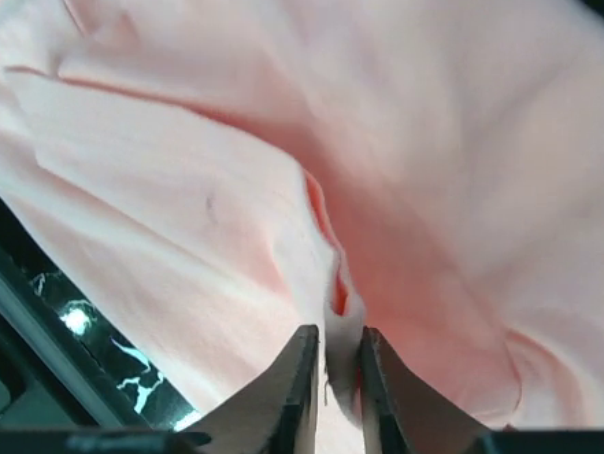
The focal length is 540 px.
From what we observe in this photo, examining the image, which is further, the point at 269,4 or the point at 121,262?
the point at 121,262

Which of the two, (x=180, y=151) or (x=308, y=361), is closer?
(x=308, y=361)

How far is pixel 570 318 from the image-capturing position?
0.17m

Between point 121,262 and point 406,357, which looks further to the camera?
point 121,262

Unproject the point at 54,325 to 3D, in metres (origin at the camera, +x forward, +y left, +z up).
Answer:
(0.277, 0.125, -0.050)

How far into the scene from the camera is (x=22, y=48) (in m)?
0.22

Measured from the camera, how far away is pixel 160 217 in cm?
21.3

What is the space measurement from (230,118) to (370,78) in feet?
0.17

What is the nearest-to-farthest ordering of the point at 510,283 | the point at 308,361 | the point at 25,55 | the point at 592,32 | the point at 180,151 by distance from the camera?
the point at 308,361 < the point at 592,32 < the point at 510,283 < the point at 180,151 < the point at 25,55

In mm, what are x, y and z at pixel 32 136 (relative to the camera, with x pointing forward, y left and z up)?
(226, 108, 36)

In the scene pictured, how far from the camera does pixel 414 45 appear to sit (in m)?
0.16

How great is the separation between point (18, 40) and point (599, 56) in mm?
209

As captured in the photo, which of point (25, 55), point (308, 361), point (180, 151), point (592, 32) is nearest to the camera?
point (308, 361)

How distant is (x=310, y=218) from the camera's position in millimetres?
180

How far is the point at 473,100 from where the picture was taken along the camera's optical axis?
0.17m

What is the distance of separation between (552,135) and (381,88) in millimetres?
54

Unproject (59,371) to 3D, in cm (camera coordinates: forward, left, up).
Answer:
(28.7, 12.8, -7.6)

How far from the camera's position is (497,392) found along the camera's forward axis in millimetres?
178

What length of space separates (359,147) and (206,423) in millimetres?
120

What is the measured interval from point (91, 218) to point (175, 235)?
1.74 inches

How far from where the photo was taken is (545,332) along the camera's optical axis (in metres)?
0.17

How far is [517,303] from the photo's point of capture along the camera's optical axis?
17.3 centimetres

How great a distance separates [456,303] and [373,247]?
35 mm
